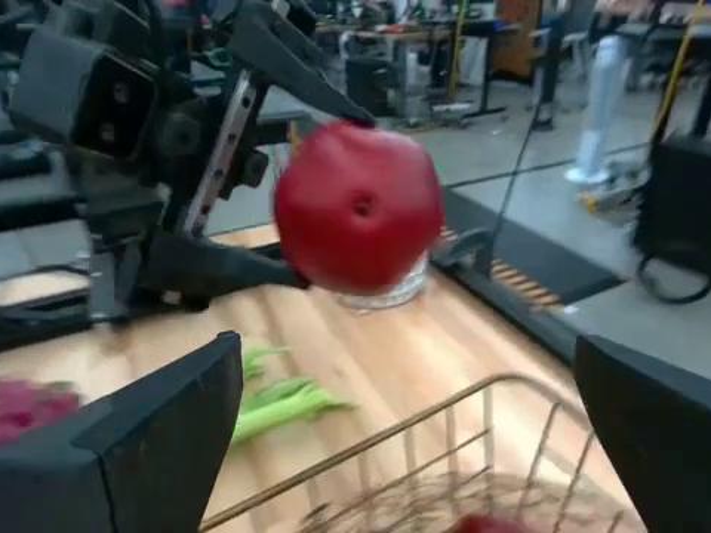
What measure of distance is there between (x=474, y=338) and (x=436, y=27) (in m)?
4.630

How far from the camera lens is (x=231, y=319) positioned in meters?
0.574

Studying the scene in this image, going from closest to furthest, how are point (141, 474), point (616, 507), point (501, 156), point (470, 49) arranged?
point (141, 474), point (616, 507), point (501, 156), point (470, 49)

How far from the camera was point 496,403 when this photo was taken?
0.442 metres

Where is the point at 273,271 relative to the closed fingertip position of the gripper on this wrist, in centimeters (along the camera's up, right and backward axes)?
(1.7, -5.4, -12.6)

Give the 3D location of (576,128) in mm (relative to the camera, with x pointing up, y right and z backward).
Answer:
(1311, 2101, -4472)

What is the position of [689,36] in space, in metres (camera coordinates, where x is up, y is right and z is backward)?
(1.078, 1.565, -2.184)

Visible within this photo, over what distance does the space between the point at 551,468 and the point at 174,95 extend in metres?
0.378

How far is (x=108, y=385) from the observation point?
480 mm

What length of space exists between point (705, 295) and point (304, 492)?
225.0 centimetres

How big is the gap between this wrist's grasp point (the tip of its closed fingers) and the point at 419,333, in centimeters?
43.6

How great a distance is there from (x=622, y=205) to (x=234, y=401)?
321.7cm

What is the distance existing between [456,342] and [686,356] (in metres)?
1.613

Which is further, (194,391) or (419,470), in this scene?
(419,470)

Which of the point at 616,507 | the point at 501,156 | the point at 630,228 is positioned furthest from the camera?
the point at 501,156

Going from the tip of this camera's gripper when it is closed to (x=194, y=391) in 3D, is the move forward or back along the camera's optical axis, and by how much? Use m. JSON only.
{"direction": "back", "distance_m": 0.028}

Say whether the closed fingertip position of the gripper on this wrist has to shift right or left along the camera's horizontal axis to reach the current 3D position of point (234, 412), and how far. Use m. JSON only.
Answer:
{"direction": "left", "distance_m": 0.039}

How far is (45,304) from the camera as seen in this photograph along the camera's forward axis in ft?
1.895

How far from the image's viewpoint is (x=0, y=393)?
40.7 cm

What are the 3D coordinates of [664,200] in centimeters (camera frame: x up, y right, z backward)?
(29.8, 139.8, -211.4)

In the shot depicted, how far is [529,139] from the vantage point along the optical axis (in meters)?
4.207

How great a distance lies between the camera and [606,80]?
302.0 centimetres

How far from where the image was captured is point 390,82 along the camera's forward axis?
4850 mm

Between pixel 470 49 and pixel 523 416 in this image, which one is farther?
pixel 470 49

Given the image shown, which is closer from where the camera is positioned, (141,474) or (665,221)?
(141,474)

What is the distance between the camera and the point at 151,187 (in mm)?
256

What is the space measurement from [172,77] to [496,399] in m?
0.375
